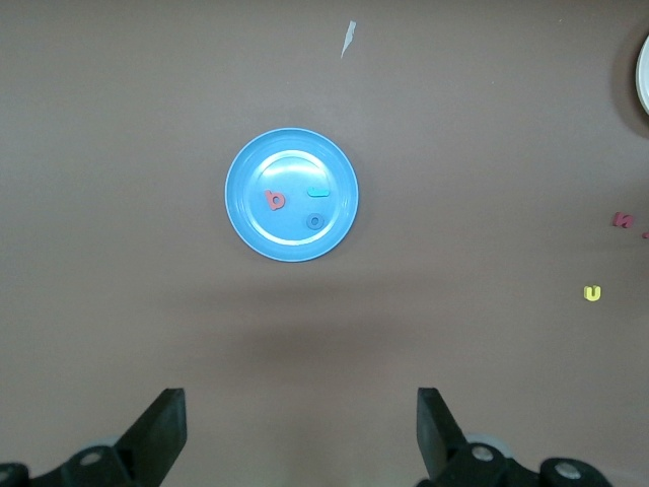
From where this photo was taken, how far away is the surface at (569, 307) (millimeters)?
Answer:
648
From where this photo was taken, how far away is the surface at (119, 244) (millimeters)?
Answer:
605
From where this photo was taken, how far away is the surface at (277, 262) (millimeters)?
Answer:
619
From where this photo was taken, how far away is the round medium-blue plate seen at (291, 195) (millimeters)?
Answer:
600
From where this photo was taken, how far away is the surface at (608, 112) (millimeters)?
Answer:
607
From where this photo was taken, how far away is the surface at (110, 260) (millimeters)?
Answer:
608
